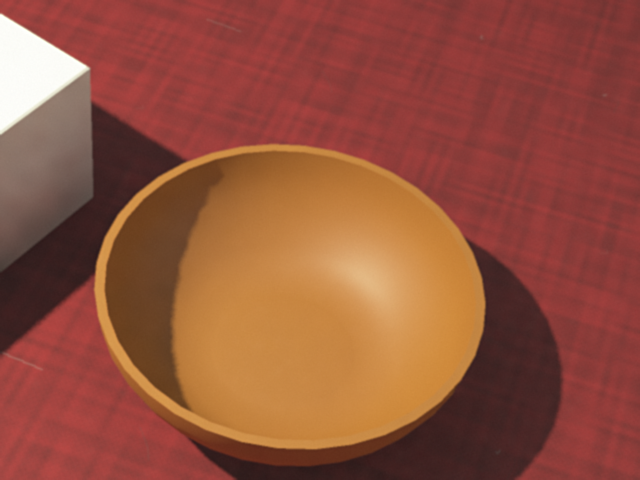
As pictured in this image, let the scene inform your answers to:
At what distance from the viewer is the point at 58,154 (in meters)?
0.49

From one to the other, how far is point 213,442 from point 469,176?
180 mm

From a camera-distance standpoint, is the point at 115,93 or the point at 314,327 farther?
the point at 115,93

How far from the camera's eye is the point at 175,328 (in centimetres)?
48.7

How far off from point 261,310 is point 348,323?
0.03 m

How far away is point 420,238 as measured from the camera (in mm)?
496

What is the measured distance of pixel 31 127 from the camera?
0.47 meters

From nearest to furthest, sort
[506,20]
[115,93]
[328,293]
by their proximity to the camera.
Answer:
[328,293] → [115,93] → [506,20]

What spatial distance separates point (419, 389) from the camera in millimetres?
469

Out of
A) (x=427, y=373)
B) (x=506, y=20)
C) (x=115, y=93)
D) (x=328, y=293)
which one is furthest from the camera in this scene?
(x=506, y=20)

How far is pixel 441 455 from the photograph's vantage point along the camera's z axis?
47.1cm

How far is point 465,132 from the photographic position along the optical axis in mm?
573

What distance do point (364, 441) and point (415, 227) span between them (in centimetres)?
9.8

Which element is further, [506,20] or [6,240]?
[506,20]

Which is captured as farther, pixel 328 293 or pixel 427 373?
pixel 328 293

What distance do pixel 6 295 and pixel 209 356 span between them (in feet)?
0.25

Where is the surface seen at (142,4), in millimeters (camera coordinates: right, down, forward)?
(-75, -99, 605)

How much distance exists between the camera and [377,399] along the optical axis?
0.48 m

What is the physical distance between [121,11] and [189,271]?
0.15m

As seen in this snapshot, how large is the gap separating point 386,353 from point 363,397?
20 millimetres

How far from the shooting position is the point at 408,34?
0.61 m

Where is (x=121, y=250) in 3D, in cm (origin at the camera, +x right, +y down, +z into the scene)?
(-6.5, 0.3, 47.4)

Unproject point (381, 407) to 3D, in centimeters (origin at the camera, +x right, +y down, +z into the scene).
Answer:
(2.0, 5.5, 47.1)
